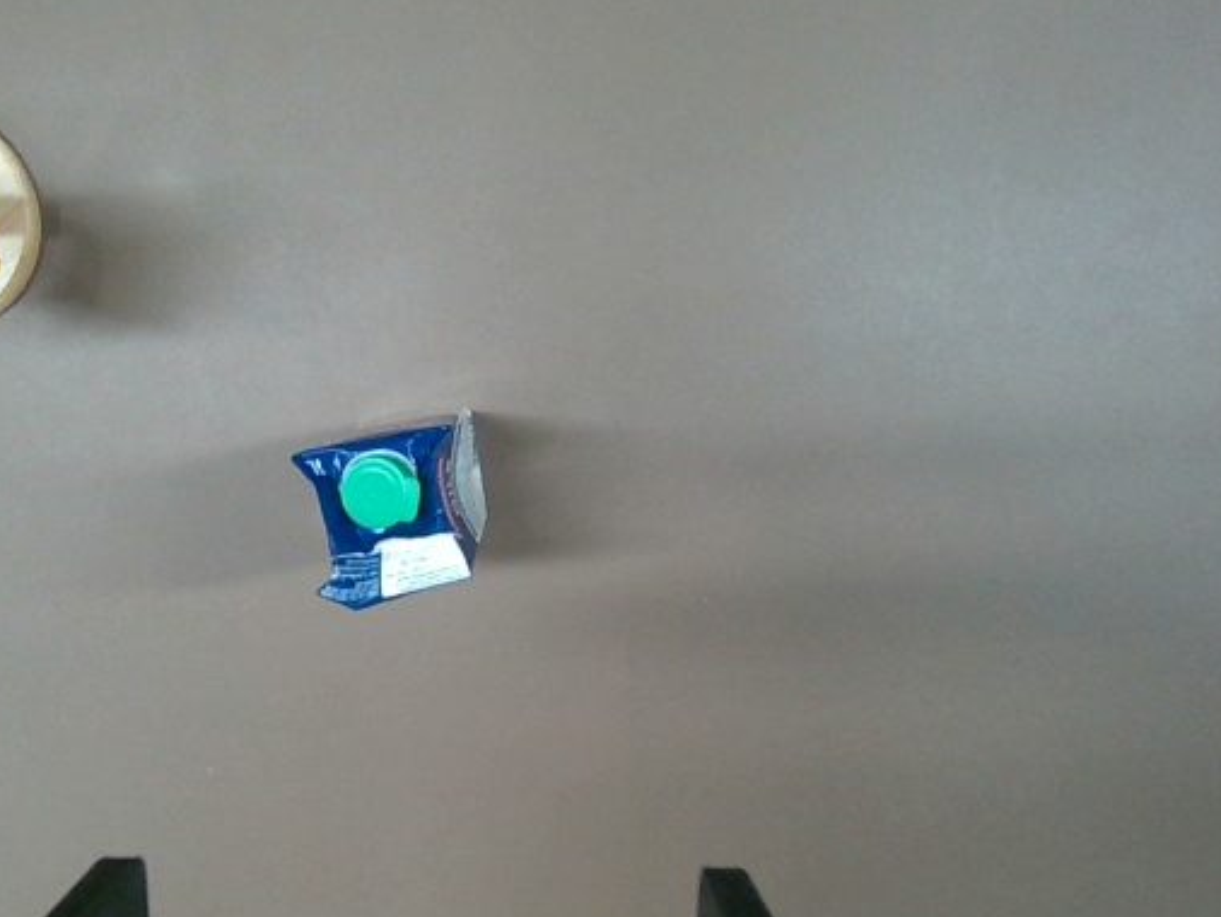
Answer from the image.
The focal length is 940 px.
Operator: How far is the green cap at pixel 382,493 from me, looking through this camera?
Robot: The green cap at pixel 382,493 sits about 39.2 centimetres away.
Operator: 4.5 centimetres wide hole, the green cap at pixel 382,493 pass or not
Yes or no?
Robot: yes
